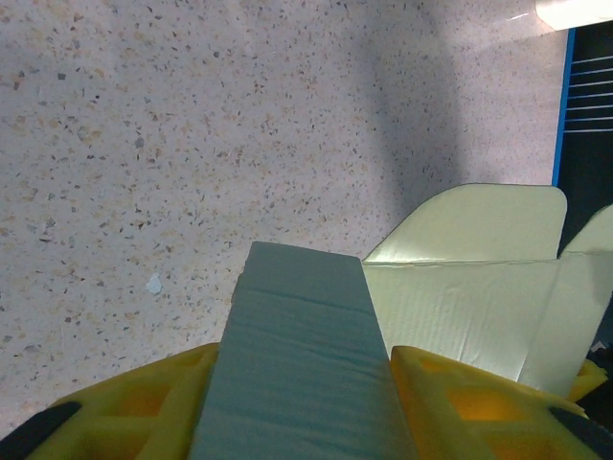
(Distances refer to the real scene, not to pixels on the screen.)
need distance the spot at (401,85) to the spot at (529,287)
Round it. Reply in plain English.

It's about 20 cm.

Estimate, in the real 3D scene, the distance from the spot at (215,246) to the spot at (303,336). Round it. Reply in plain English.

Straight line: 13 cm.

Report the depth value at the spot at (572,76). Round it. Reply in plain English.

62 cm.

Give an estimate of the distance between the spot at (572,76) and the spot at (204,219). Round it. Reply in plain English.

That's roughly 70 cm.

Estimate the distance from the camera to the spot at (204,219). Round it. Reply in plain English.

The camera is 20 cm from the spot at (204,219).

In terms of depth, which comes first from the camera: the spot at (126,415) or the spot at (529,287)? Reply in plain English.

It looks like the spot at (126,415) is nearer.

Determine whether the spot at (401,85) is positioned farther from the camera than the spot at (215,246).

yes

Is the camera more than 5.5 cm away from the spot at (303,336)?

yes

